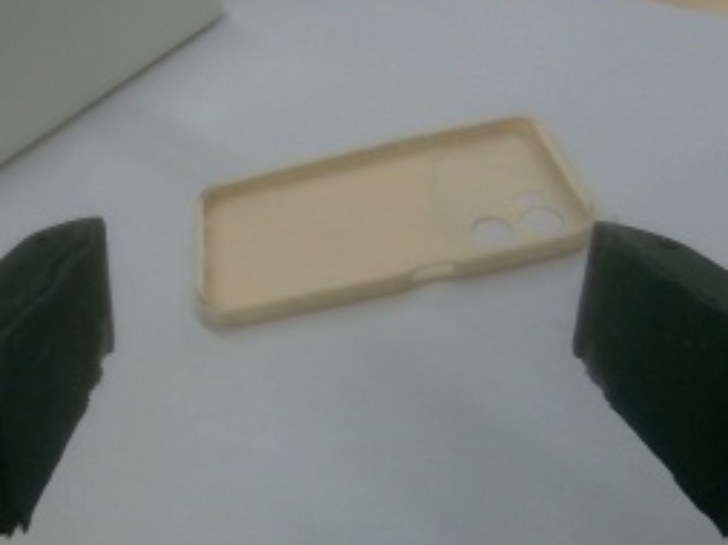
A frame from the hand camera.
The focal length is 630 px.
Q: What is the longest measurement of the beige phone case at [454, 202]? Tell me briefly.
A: close to 17.0 cm
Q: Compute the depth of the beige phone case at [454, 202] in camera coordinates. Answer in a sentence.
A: The camera is 28.2 cm from the beige phone case at [454, 202].
